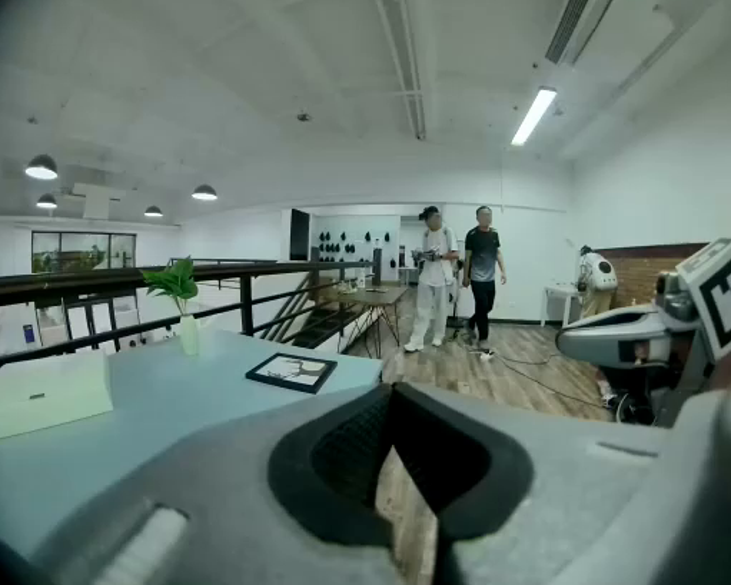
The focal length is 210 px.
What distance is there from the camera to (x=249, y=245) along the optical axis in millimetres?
5149

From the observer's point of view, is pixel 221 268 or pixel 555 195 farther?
pixel 555 195

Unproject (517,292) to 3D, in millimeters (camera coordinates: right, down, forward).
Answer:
(2774, 24, 3411)

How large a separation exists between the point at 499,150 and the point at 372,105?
2.49 metres

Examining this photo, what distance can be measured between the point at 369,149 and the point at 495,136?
243.1 centimetres

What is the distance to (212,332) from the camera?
32.44 inches

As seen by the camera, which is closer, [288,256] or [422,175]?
[422,175]

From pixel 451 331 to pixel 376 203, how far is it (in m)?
2.80

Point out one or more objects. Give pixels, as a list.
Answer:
- black railing (95, 282)
- small potted plant (178, 293)

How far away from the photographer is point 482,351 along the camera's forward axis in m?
2.47

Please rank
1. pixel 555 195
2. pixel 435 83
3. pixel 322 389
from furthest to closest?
pixel 555 195
pixel 435 83
pixel 322 389

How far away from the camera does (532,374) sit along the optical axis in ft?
5.93

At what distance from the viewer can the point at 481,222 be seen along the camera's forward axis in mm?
2388

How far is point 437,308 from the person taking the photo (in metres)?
2.60

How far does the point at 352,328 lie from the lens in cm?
313.9

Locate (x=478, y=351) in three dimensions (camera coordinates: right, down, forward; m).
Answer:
(1.417, 0.765, 2.480)

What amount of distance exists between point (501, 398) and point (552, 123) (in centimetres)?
402.3

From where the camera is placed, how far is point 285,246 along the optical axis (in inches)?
204.90
